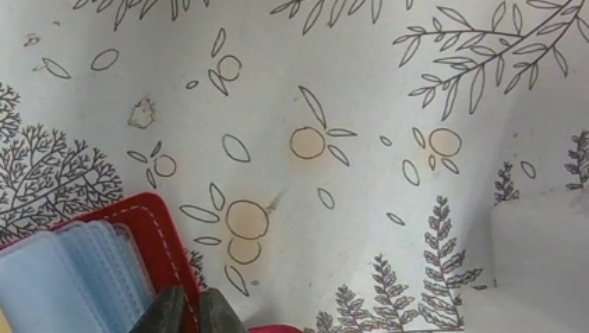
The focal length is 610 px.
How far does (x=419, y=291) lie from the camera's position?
15.9 centimetres

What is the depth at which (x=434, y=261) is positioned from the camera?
159 mm

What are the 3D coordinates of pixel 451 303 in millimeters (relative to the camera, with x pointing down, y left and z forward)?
(35, -40, 161)

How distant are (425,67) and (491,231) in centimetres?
4.4

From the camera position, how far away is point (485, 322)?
0.473 feet

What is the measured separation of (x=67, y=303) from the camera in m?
0.138

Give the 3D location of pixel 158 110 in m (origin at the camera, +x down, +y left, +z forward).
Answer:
(-0.014, 0.034, 0.147)

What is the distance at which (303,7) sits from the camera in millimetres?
151

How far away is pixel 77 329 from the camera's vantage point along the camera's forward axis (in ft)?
0.454

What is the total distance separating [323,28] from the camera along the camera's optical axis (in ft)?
0.499

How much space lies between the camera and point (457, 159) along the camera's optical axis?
0.159m

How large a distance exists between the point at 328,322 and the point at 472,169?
0.052m

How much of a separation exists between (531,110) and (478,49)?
2.0 cm

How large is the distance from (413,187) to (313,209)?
0.084 feet

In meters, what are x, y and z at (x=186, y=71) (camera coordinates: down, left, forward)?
(-0.023, 0.027, 0.148)

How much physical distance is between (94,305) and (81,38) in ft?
0.214

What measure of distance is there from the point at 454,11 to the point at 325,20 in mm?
31

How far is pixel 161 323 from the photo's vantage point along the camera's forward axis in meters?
0.115
